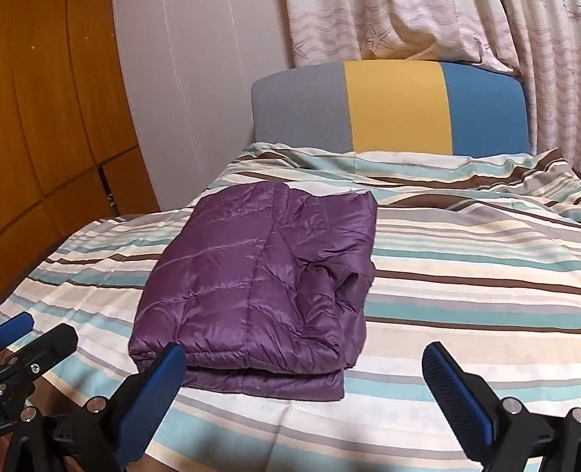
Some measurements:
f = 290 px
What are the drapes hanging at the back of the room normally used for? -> Covering a window
Could you estimate how far point (349, 63) is from the camera in centimetres? Reply in plain English. -> Point (349, 63) has a depth from the camera of 97.2 cm.
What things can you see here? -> Bed, folded purple quilted item, headboard, curtains, wooden panels, gripper
The point at (257, 290) is it farther from camera than point (503, 452)? Answer yes or no. -> Yes
Which has the larger distance to the camera, point (370, 391) or point (229, 70)? Reply in plain English. -> Of point (370, 391) and point (229, 70), the one sitting further away is point (229, 70).
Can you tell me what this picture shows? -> A folded, puffy purple quilted item lies on a bed with striped covers, with a robot gripper's fingers in the foreground.
